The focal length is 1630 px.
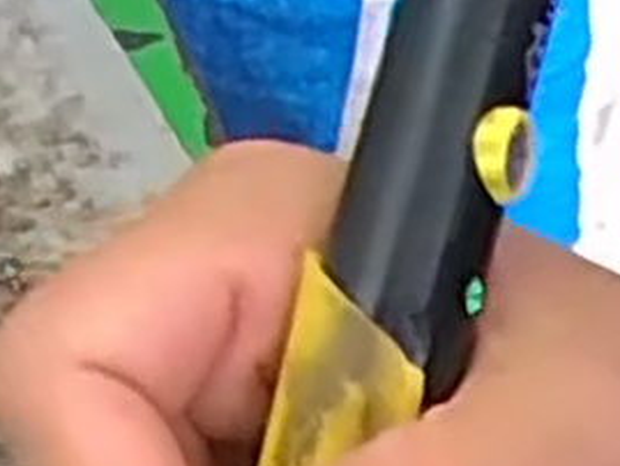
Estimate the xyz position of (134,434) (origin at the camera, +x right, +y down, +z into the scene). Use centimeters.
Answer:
(-1.9, 2.2, 17.6)

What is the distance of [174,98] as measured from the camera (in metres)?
0.328

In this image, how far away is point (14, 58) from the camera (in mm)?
318

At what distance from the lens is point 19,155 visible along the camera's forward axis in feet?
0.966

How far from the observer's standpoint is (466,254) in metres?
0.184

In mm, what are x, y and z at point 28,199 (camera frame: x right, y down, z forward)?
(-50, -6, 286)

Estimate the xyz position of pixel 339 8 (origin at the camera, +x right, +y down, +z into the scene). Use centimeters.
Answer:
(1.2, -9.3, 67.1)

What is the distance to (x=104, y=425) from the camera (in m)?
0.175

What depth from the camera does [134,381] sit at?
17.7 centimetres

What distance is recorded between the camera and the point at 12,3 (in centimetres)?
33.1

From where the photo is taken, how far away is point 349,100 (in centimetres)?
70.4

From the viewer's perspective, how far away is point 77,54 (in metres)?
0.319
